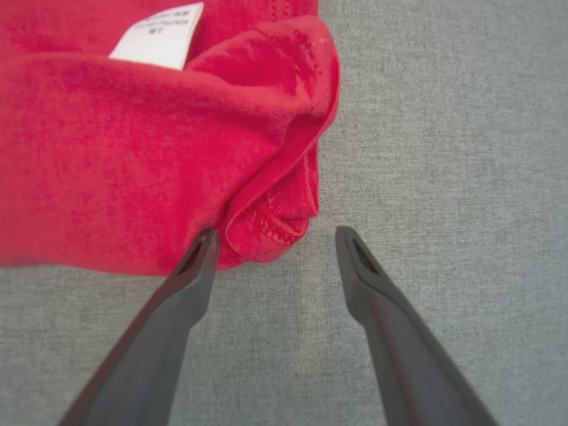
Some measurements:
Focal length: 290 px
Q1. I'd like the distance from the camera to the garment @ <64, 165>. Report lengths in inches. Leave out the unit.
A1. 3.6

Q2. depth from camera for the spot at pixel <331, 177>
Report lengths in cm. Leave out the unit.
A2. 12.4

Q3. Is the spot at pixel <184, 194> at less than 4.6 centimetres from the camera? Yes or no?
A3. no

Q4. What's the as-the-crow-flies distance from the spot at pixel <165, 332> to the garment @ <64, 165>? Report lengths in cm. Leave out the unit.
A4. 6.8

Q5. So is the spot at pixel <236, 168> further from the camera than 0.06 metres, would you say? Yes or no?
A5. yes

